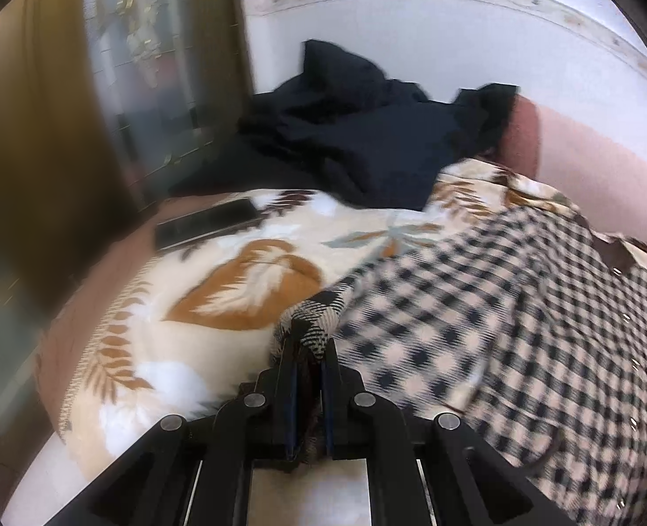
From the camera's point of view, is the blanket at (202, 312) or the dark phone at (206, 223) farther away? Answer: The dark phone.
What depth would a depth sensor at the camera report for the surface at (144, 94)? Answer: ~547 millimetres.
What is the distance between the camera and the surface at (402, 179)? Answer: ~356 millimetres.
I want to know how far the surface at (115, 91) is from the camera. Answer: ~465 millimetres.
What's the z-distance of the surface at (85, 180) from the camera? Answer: ~479 millimetres.
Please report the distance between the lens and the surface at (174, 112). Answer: ~661 millimetres.
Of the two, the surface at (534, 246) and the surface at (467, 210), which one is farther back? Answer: The surface at (467, 210).
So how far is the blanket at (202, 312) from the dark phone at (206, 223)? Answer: ~165 millimetres.
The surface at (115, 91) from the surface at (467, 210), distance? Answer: ~874 millimetres.
